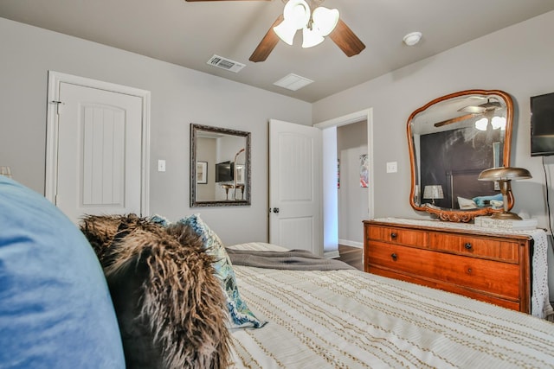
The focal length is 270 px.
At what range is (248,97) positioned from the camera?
347 centimetres

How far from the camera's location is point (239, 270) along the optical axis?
1587mm

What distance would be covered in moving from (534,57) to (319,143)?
7.81 ft

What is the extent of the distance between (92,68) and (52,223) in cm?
278

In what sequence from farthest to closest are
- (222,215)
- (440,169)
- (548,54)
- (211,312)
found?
1. (222,215)
2. (440,169)
3. (548,54)
4. (211,312)

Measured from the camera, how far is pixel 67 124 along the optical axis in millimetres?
2355

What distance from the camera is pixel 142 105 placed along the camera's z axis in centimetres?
272

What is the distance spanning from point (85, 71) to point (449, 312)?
10.6 feet

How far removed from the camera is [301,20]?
1.61m

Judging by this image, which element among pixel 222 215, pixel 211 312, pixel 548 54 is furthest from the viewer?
pixel 222 215

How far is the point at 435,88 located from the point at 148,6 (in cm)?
272

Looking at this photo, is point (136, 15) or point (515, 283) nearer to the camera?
point (515, 283)

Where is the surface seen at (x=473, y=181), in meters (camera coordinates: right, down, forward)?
(1.80, -0.02, 2.43)

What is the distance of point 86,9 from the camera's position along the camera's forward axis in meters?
2.04

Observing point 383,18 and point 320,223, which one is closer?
point 383,18

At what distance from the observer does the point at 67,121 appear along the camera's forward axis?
2.35m

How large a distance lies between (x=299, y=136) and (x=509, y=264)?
2638mm

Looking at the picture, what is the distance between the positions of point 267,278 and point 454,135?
236cm

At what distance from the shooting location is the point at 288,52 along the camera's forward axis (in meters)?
2.65

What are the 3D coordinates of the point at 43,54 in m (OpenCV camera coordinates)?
(-2.01, -1.12, 2.28)

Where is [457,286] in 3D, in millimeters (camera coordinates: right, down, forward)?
(1378, 780, 2023)

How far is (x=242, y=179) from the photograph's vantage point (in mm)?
3379
